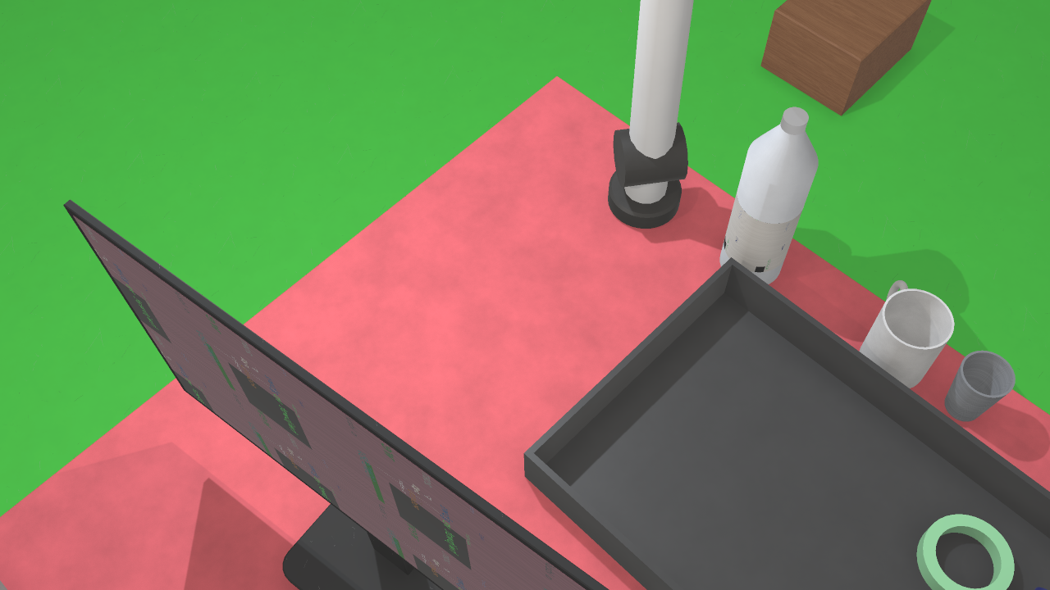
distance camera the mug at (914, 328)
Use a full sentence. Measured from the camera, the mug at (914, 328) is 139 cm away.
How far from the camera would you say the cup at (983, 379) is? Use a full sentence. From the viewpoint of this photo, the cup at (983, 379) is 134 cm away.
What's the camera depth reading for pixel (1035, 392)? Use a full sentence. Along the camera's viewing axis, pixel (1035, 392) is 232 cm out.
how much further is pixel (764, 435) than the monitor at (330, 453) from the cam
Use a full sentence. From the viewpoint, pixel (764, 435) is farther than the monitor at (330, 453) by approximately 37 cm.
Would the bottle at (771, 197) be more than 50 cm from the camera in this shot? True or false? True.
